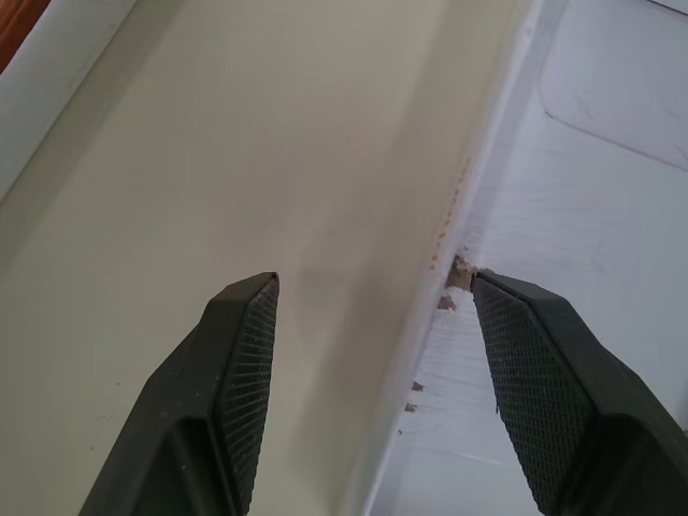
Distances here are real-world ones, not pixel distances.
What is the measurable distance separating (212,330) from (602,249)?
0.108 m

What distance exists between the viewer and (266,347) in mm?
86

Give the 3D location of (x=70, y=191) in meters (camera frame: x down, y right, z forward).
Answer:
(-0.019, -0.076, 0.118)

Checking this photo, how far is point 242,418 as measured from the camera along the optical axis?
6.7 cm

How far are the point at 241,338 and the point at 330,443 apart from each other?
0.198 ft

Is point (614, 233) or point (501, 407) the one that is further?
point (614, 233)

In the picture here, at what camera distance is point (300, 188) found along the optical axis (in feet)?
0.400

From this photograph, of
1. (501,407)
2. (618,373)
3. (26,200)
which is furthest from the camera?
(26,200)

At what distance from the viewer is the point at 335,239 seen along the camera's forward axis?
120mm

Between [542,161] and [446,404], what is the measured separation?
73mm

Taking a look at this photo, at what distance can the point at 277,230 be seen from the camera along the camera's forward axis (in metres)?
0.120

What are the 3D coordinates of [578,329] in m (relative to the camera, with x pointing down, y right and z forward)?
(0.012, 0.039, 0.068)

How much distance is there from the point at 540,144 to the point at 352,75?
0.192 ft

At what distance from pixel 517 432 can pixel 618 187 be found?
0.083 metres

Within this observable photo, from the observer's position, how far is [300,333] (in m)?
0.118

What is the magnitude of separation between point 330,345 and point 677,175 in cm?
11.4

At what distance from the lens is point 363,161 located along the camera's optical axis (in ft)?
0.403

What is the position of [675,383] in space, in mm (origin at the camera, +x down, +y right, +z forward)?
(35, 95, 117)

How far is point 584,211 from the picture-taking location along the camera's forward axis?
0.392ft

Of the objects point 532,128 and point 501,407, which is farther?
point 532,128

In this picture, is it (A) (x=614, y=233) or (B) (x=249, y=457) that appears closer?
(B) (x=249, y=457)

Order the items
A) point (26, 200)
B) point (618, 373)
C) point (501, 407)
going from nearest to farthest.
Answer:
point (618, 373)
point (501, 407)
point (26, 200)

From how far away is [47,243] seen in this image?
0.117 metres
